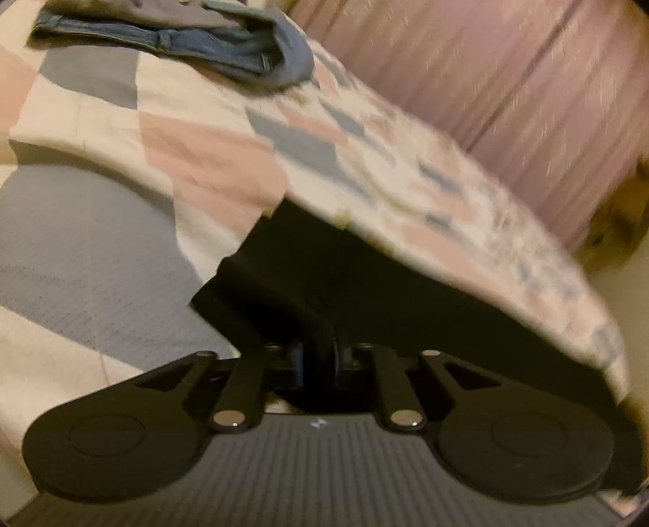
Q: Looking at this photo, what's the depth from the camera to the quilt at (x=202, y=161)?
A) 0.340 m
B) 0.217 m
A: B
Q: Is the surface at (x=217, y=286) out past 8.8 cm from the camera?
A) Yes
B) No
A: A
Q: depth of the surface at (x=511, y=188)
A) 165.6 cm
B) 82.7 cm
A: A
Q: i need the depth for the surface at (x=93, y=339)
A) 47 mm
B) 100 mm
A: B
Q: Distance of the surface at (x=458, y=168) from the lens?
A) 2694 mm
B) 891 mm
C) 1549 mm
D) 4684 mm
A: B
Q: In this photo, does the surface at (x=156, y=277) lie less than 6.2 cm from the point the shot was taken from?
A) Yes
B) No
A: B
